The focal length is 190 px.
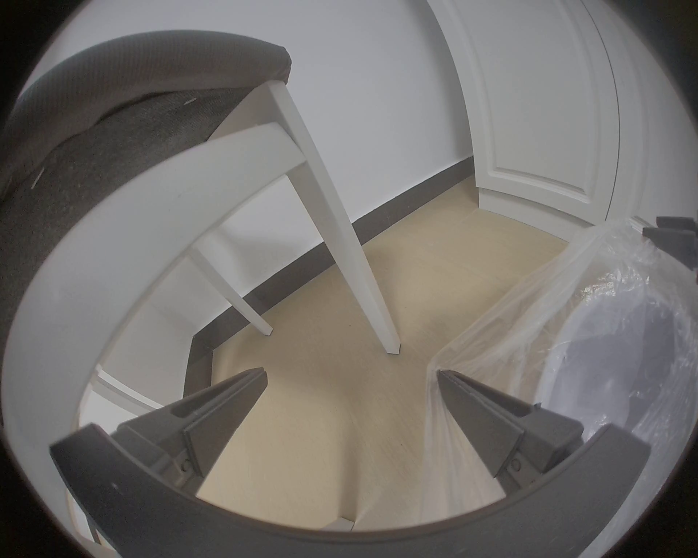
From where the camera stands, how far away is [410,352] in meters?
0.34

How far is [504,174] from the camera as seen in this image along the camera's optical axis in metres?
0.39

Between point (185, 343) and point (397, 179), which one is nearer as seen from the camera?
point (185, 343)

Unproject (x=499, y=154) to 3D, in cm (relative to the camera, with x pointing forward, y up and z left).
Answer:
(36.6, 34.4, -41.4)

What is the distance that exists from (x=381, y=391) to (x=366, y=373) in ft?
0.15

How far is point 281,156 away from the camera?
0.349ft

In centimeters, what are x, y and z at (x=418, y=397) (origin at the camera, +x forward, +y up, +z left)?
(27.4, -19.9, -11.8)

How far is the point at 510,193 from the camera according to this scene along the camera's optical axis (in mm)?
407

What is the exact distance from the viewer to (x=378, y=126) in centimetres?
48.1

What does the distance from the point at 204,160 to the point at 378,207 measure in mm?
616

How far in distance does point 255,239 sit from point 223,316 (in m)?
0.28

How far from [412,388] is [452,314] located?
0.563 feet

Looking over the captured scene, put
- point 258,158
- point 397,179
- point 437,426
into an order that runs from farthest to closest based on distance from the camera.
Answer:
point 397,179, point 437,426, point 258,158

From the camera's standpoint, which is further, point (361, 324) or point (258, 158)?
point (361, 324)

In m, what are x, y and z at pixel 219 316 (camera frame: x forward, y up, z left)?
(0.524, -0.117, 0.415)

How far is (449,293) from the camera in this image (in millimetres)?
393

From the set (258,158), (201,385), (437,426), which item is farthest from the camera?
(201,385)

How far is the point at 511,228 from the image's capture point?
441 mm

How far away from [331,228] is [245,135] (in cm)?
10.6

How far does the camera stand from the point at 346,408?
304 millimetres

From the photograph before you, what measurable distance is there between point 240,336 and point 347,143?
27.06 inches

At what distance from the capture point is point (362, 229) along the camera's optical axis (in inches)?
25.02

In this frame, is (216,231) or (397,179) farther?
(397,179)
